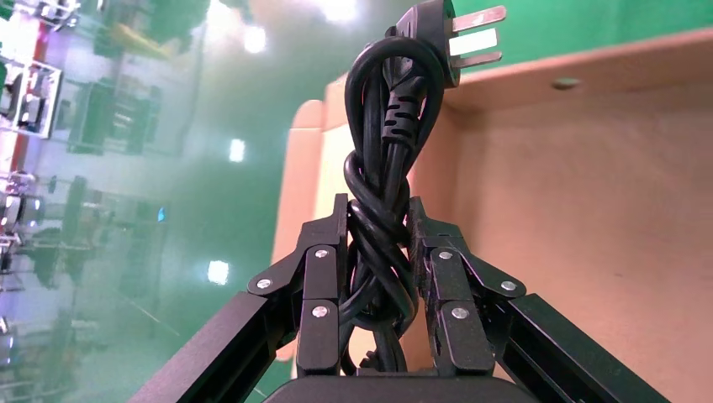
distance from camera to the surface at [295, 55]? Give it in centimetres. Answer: 47.1 cm
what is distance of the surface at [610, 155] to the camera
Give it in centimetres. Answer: 25.0 cm
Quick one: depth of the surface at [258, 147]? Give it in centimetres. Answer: 50.2 cm
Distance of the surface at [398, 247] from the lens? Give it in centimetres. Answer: 14.6 cm
